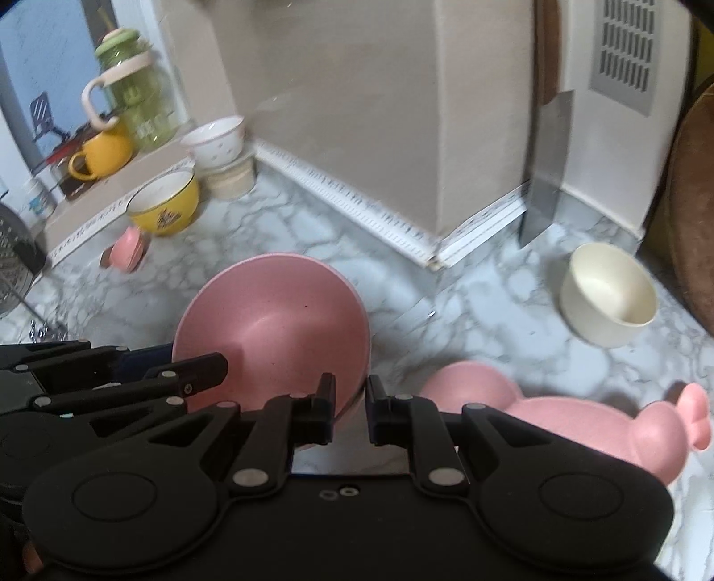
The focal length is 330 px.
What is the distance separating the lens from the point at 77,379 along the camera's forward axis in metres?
0.121

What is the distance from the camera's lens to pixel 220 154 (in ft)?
1.486

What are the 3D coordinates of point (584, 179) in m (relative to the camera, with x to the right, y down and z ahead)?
(0.301, -0.159, 0.328)

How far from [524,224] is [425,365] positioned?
8.20 inches

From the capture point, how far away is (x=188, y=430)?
77 millimetres

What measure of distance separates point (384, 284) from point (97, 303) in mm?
443

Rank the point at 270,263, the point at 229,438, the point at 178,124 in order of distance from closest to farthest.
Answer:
the point at 229,438 → the point at 270,263 → the point at 178,124

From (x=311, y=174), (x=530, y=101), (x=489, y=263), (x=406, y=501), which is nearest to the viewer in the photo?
(x=406, y=501)

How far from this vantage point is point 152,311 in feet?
1.265

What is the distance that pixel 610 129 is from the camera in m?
0.255

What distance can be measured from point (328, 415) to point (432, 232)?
22.9 cm

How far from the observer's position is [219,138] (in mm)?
429

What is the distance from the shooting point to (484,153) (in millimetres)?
254

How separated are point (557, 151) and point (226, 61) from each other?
52.2 cm

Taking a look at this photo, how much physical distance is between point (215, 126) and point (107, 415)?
1.789ft

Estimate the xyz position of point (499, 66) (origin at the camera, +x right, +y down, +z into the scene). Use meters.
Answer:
(0.120, -0.190, 0.196)

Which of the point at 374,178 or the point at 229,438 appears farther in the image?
the point at 374,178

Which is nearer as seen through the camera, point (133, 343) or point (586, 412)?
point (586, 412)

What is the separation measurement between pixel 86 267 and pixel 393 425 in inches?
25.72

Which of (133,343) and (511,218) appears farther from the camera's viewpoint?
(133,343)

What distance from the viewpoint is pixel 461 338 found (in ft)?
1.004

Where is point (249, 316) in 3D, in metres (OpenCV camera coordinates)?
(-0.061, 0.007, 0.197)

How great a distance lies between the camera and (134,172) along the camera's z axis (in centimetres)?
47.4
